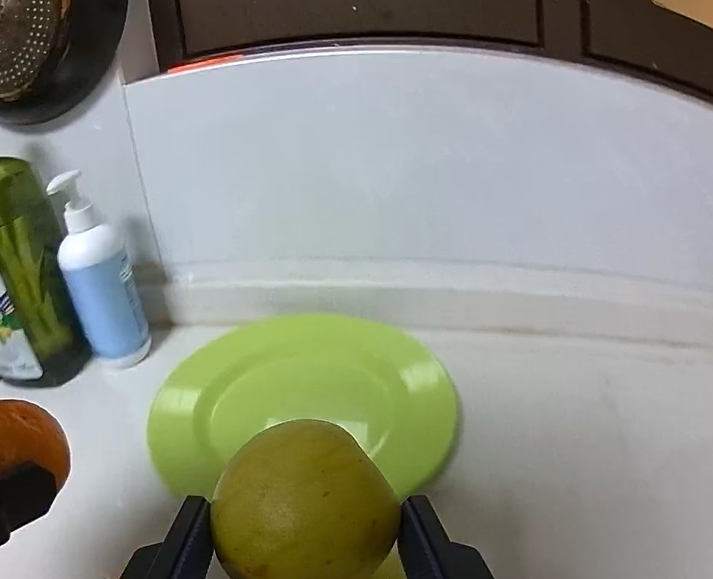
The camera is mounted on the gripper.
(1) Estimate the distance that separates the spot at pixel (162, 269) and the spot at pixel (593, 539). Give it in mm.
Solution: About 440 mm
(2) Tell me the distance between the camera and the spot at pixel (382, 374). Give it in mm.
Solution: About 352 mm
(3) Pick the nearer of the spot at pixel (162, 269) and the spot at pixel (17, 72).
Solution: The spot at pixel (17, 72)
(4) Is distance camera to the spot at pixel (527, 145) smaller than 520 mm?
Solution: Yes
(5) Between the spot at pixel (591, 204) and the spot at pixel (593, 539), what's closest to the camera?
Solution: The spot at pixel (593, 539)
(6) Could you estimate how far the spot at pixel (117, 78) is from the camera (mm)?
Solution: About 340 mm
